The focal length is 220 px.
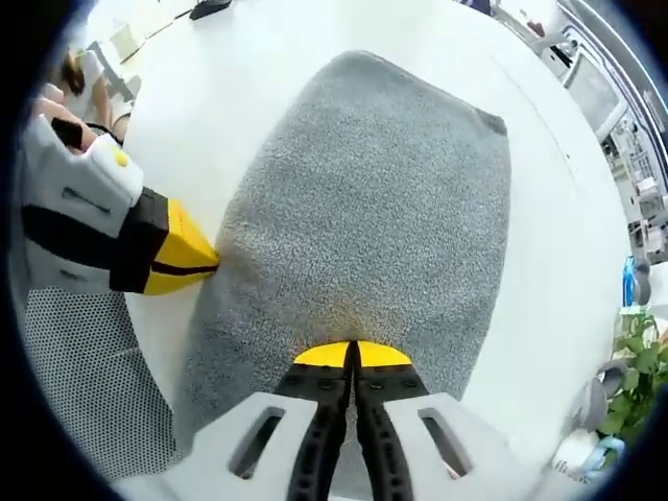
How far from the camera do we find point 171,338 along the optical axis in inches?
4.22

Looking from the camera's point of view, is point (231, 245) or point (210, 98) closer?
point (231, 245)

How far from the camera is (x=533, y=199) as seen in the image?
0.541ft

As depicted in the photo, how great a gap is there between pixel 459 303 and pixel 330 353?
0.086 metres

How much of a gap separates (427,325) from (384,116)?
0.144 meters

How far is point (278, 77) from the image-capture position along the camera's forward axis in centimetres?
15.4

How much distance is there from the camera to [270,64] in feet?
0.516

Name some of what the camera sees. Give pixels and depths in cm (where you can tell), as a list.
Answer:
- green plant (639,366)
- towel (366,209): 12.5 cm

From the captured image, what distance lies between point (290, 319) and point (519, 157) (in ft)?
0.873

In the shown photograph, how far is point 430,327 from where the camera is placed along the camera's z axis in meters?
0.120

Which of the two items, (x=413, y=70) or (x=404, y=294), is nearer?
(x=404, y=294)

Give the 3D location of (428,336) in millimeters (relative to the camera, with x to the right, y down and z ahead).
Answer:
(51, 57, 120)

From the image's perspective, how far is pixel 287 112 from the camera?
0.143 meters

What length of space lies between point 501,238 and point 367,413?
15.5 centimetres

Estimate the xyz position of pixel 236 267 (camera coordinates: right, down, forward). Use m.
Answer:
(-0.062, 0.014, 0.114)

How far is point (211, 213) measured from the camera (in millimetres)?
126

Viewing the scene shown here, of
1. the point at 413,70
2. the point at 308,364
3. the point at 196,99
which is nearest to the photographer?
the point at 308,364

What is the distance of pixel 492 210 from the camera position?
0.143 m
